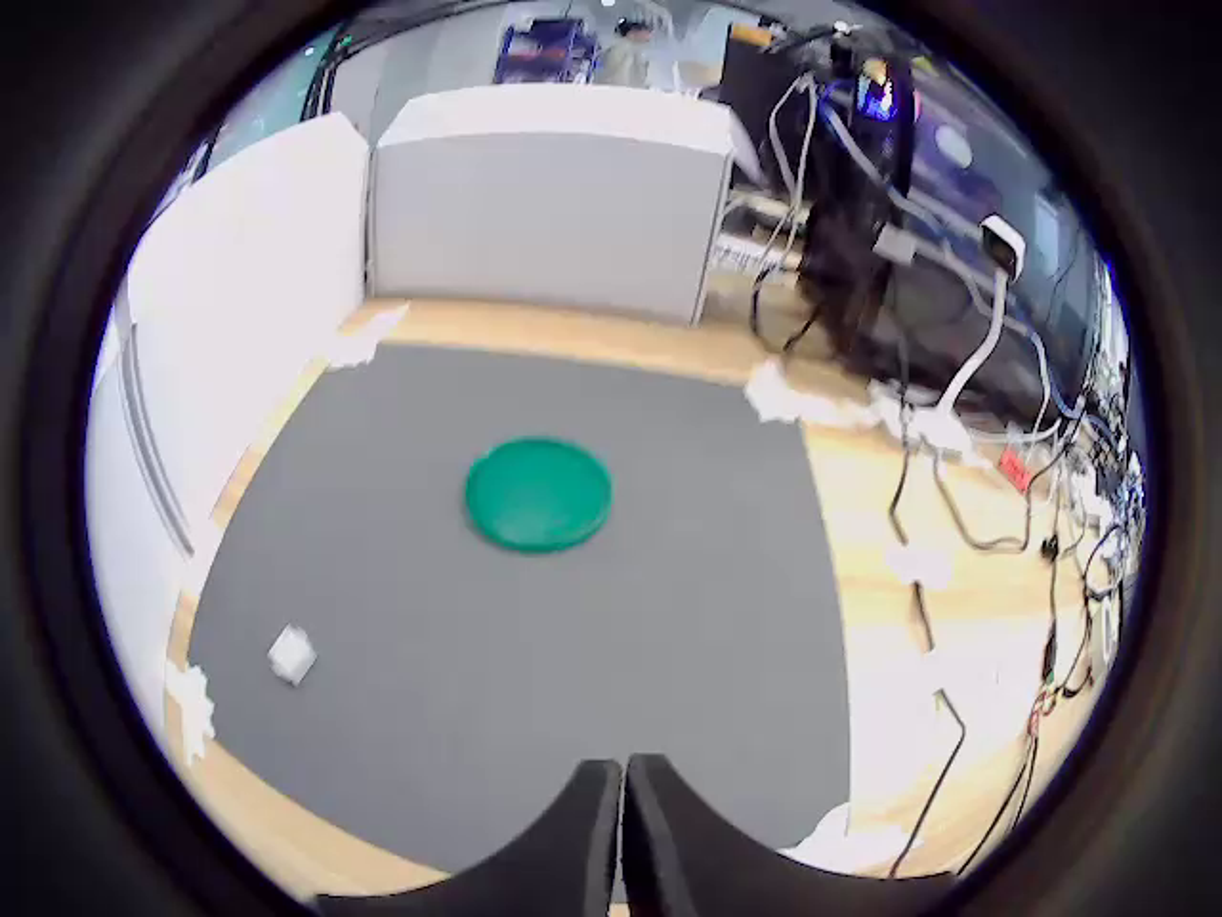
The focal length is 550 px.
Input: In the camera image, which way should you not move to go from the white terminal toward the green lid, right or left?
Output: Left
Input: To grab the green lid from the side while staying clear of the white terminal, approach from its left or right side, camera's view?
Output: Right
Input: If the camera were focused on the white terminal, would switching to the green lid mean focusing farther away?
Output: Yes
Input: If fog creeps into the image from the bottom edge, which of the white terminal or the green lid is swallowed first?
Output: The white terminal
